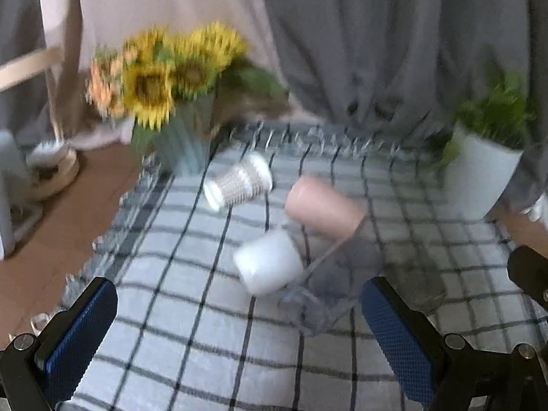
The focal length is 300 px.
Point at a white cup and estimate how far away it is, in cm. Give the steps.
Location: (267, 262)
Endpoints: (240, 276), (297, 249)
Size in the image = √((297 − 240)² + (276 − 249)²) = 63 px
True size ≈ 6.9 cm
Distance = focal length × true size / size in the image = 300 × 6.9 / 63 = 32.9 cm
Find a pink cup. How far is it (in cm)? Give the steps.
Location: (313, 203)
Endpoints: (314, 229), (335, 190)
Size in the image = √((335 − 314)² + (229 − 190)²) = 44 px
True size ≈ 6.1 cm
Distance = focal length × true size / size in the image = 300 × 6.1 / 44 = 41.6 cm
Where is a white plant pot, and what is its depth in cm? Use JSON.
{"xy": [477, 177], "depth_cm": 37.4}
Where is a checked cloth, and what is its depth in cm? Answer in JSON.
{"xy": [200, 391], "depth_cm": 25.1}
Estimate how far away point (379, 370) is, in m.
0.25
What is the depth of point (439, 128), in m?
0.54
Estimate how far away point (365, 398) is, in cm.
22.9
